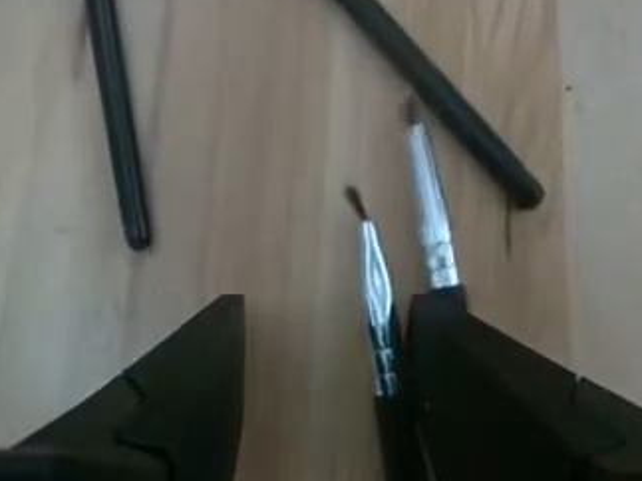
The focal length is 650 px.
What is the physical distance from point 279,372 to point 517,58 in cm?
7.4

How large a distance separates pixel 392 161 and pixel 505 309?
1.29 inches

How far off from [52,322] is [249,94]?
55mm

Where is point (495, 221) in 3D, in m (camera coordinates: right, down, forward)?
(0.031, -0.003, 0.117)

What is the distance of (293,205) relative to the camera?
0.384 ft

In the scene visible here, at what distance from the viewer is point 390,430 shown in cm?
10.9

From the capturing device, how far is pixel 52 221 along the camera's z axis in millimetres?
115

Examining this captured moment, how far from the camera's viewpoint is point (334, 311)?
0.113m

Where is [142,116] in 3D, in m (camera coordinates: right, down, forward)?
(-0.034, -0.024, 0.120)

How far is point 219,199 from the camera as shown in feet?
0.384

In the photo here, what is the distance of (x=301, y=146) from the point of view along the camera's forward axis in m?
0.119

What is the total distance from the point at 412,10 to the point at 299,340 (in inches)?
2.65

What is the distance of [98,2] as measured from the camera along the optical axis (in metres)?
0.122

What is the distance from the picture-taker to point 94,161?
0.387ft

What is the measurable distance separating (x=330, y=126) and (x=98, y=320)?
0.055 metres

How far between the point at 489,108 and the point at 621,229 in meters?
0.032

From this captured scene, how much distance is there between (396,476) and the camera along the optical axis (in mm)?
107

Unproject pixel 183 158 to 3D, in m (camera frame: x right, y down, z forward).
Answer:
(-0.026, -0.015, 0.118)
